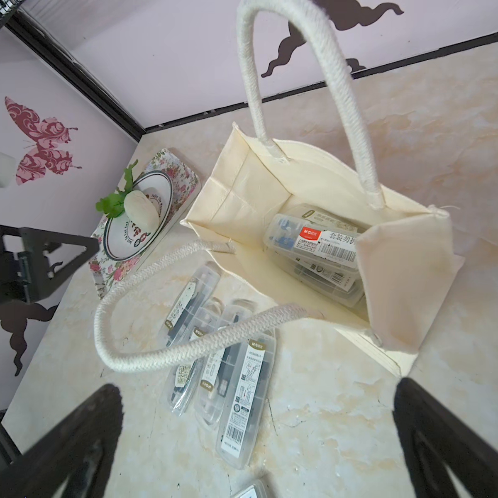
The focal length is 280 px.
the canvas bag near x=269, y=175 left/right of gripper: Right
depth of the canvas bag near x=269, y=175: 336 mm
